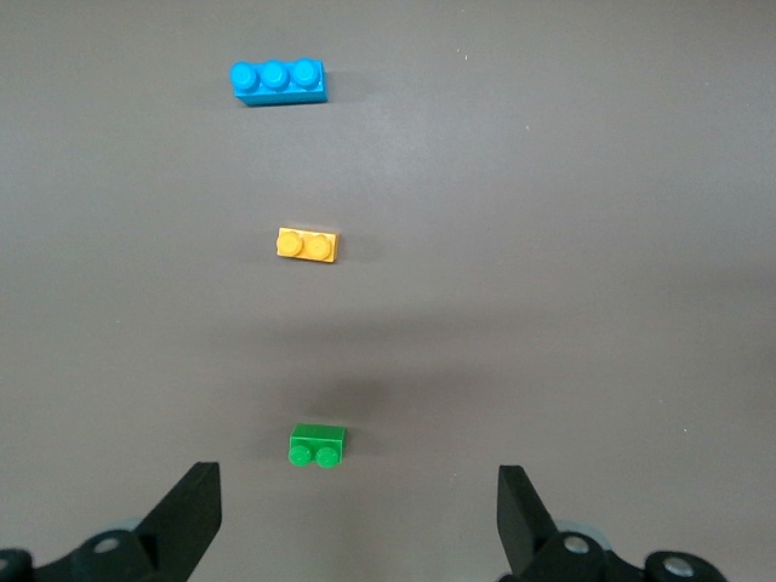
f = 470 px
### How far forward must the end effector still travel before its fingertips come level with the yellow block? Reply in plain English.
Estimated 36.3cm.

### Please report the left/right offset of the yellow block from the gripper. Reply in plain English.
I'd say 9.4cm left.

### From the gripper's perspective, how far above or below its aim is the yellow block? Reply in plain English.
Target offset 8.9cm up.

